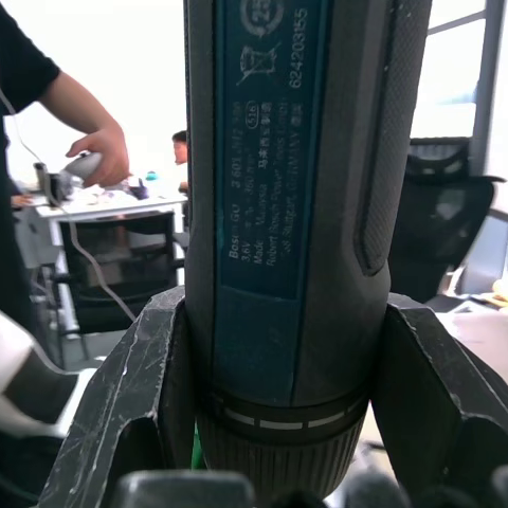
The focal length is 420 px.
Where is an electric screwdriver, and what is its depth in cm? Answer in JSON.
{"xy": [302, 106], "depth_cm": 5.8}
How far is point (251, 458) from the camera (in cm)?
8.0
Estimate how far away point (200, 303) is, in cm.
7.2
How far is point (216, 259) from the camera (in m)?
0.067
